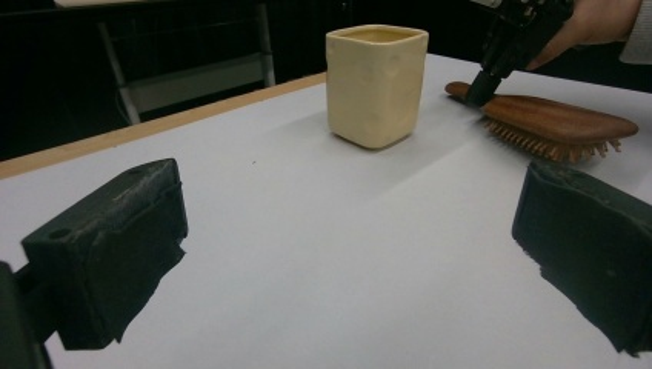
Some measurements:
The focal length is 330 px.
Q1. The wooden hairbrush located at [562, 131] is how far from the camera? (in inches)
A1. 12.0in.

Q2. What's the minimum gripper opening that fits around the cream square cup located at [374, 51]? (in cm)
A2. 9.8cm.

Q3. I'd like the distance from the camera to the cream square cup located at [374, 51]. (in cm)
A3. 29.3cm.

